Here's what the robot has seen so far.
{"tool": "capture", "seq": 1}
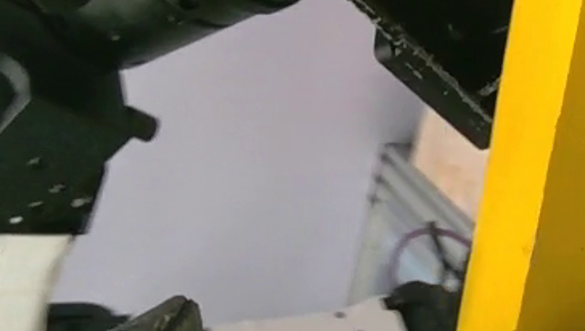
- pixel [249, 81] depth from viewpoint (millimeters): 751
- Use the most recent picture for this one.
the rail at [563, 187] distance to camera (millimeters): 106
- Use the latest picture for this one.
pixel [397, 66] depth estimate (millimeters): 149
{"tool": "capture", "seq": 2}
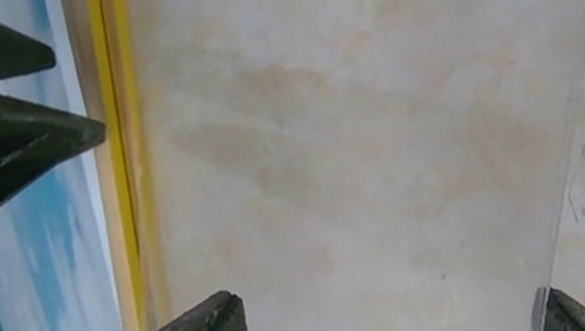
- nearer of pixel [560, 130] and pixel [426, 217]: pixel [560, 130]
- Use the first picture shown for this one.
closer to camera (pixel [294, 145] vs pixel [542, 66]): pixel [542, 66]
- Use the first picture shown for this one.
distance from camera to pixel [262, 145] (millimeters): 790
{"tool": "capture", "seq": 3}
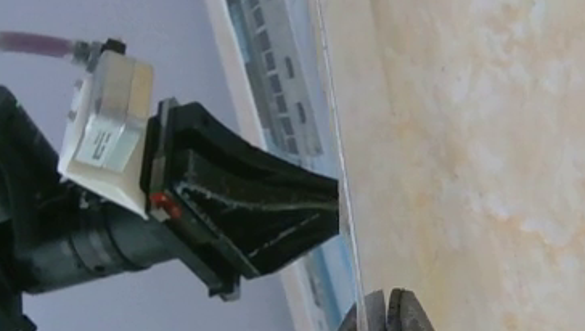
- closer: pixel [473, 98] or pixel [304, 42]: pixel [473, 98]
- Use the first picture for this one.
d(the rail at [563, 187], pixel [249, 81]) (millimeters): 656
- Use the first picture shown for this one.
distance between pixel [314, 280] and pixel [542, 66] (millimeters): 813
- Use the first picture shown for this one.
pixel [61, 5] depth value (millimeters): 214
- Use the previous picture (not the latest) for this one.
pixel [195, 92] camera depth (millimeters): 371
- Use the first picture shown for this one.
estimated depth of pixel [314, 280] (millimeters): 904
